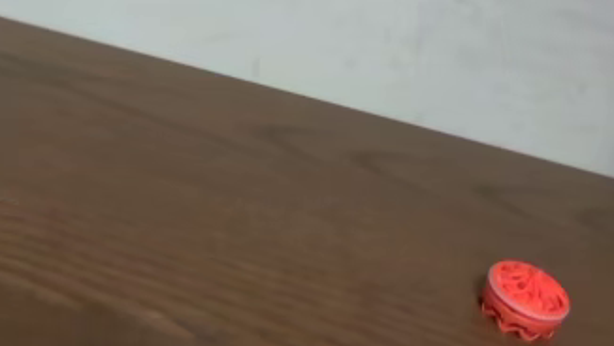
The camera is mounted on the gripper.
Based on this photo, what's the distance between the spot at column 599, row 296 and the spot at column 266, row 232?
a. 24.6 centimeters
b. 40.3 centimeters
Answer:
a
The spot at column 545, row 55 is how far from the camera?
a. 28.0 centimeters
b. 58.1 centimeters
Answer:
b
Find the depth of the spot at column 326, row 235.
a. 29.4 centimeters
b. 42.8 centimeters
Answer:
b
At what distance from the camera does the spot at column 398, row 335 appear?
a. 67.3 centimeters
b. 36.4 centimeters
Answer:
b
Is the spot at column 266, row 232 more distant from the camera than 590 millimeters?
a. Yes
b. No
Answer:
b
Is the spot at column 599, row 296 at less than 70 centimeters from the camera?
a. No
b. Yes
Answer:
b
